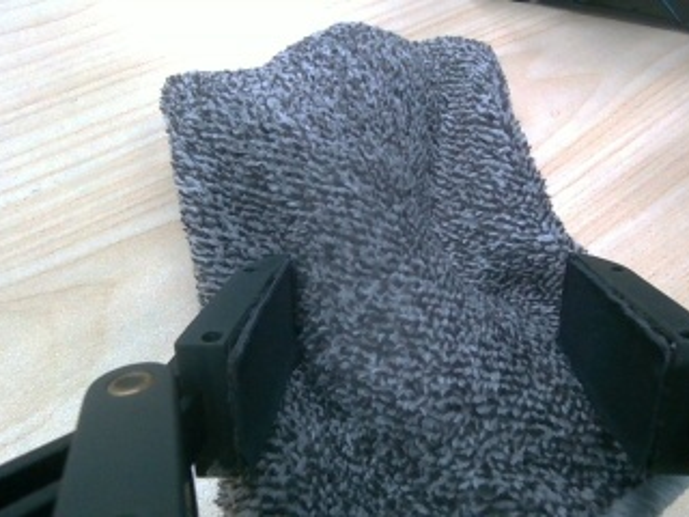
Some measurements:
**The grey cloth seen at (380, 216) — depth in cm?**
9.6 centimetres

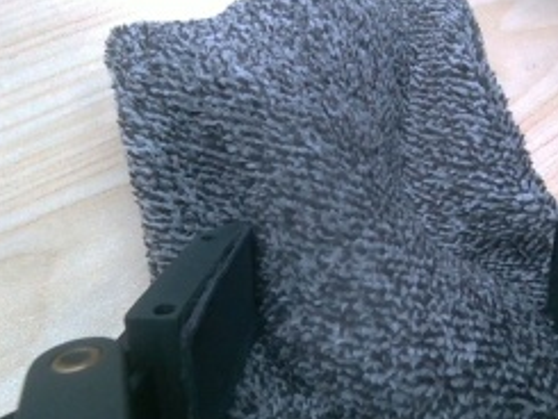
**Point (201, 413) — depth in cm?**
6.8 centimetres

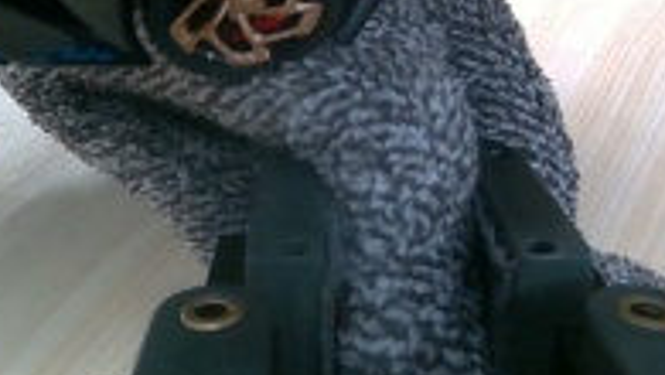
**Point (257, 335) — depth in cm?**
6.7 centimetres

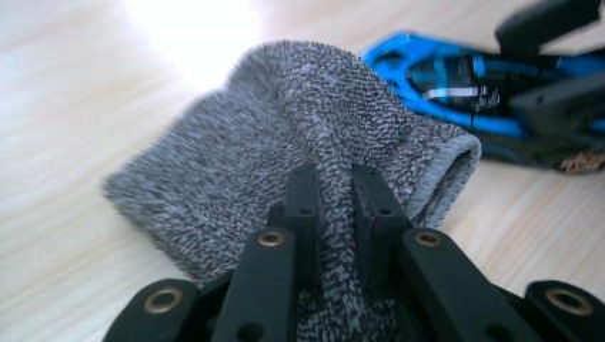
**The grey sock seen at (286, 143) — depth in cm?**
9.8 centimetres

